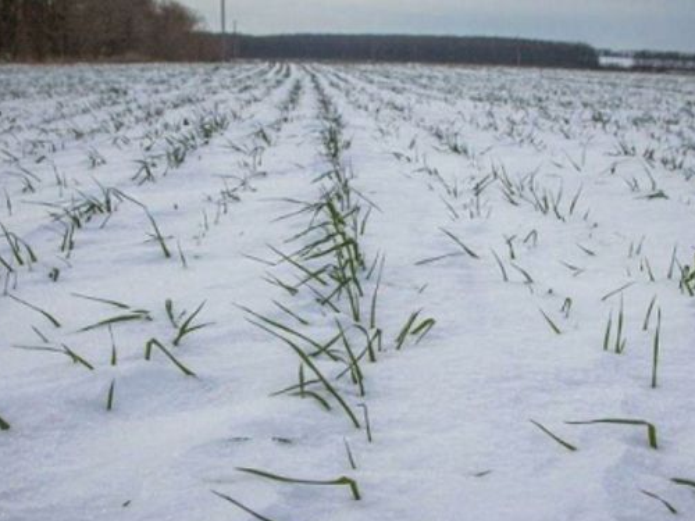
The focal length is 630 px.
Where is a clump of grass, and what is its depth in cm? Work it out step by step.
Position in the image: (307, 481)
Opposite edges: (235, 468), (357, 488)
Span in the image = √((357 - 235)² + (488 - 468)²) = 124 px
Real span ≈ 8.0 cm
Distance from the camera = focal length × real span / span in the image = 630 × 8.0 / 124 = 40.6 cm
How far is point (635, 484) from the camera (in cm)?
40.5
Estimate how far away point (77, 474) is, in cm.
40.5
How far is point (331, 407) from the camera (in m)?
0.413
